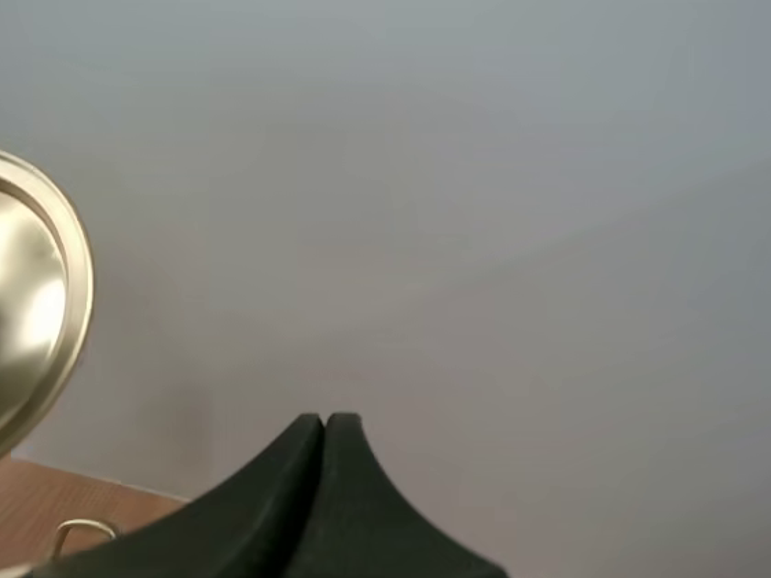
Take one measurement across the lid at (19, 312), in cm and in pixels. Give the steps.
True size ≈ 13.2 cm
Edge pixels: (19, 159), (19, 441)
Size in the image = 441 - 159 = 282 px
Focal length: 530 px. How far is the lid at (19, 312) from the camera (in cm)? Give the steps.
Depth = focal length · true size / size in the image = 530 · 13.2 / 282 = 24.8 cm
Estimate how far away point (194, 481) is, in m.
0.514
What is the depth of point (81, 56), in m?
0.319
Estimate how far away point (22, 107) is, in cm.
34.3
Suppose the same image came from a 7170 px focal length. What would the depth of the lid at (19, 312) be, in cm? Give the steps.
Depth = focal length · true size / size in the image = 7170 · 13.2 / 282 = 335.6 cm
